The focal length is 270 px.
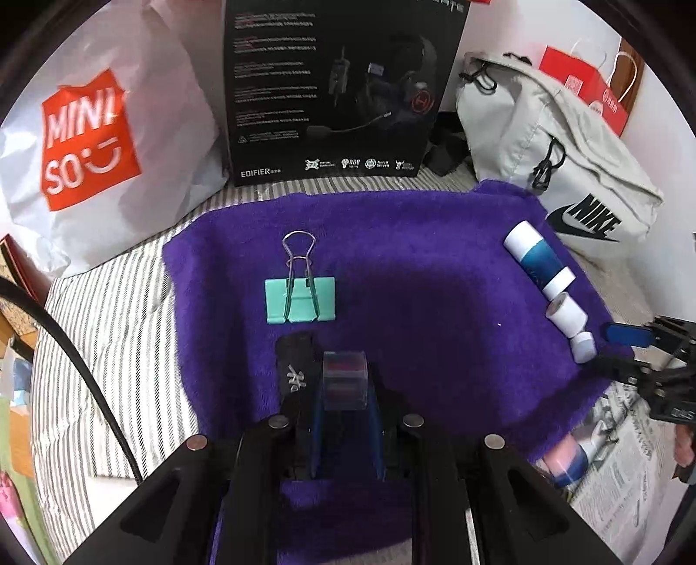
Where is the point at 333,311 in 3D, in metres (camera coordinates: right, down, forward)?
(-0.006, 0.006, 0.162)

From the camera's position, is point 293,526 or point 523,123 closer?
point 293,526

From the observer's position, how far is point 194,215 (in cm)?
21.3

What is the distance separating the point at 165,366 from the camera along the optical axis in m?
0.140

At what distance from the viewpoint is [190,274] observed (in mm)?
137

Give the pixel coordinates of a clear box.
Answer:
(345, 379)

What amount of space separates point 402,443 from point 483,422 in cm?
10.2

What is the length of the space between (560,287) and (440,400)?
0.155 metres

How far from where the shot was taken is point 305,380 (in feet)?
0.419

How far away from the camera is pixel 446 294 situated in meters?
0.189

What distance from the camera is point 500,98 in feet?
0.650

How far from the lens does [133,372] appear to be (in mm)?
133

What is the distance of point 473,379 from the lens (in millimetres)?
154

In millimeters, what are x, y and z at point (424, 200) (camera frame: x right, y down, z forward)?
(68, -85, 205)

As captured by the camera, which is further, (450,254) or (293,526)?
(450,254)

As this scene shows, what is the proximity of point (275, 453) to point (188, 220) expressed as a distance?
0.741 feet

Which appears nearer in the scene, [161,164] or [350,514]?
[350,514]

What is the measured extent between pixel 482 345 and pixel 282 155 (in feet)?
0.786
